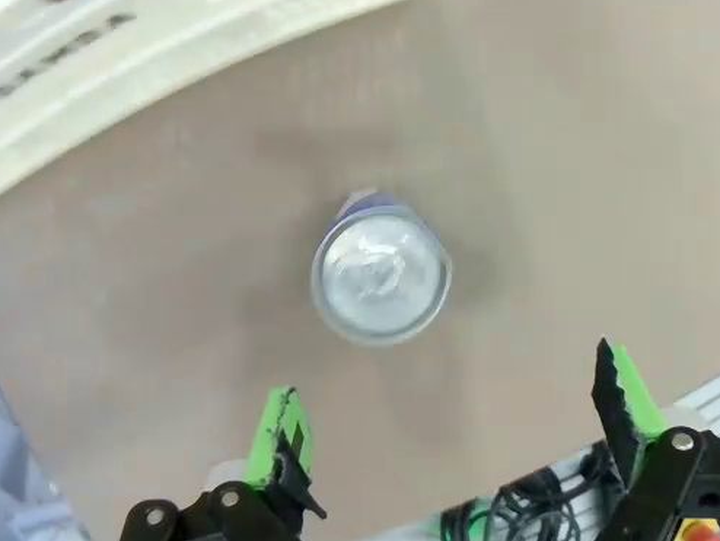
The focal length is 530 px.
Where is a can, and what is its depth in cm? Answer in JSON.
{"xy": [382, 267], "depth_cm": 20.1}
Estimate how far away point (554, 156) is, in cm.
34.0
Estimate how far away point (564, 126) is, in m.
0.338
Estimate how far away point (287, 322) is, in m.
0.329
